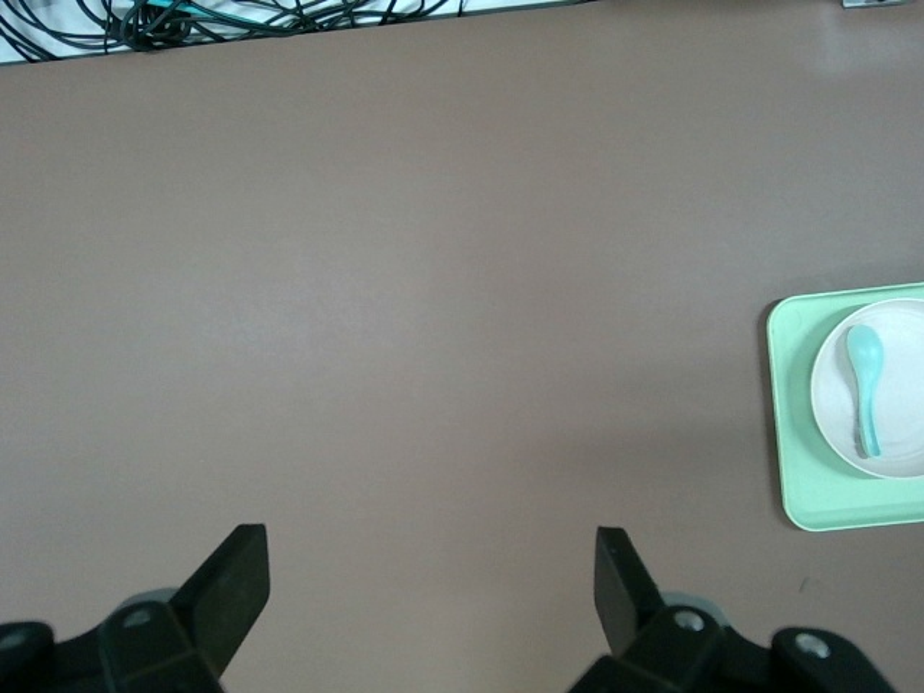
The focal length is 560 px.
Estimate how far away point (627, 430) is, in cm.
63.9
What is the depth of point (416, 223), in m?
0.638
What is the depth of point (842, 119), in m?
0.622
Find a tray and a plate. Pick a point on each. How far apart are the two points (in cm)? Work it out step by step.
Tray: pixel (829, 494), depth ≈ 63.0 cm
Plate: pixel (897, 318), depth ≈ 61.1 cm
Gap in the image plane ≈ 20.9 cm
Depth gap = 63.0 - 61.1 = 1.9 cm
Distance = √(gap in the image plane² + depth gap²) = √(20.9² + 1.9²) = 21.0 cm
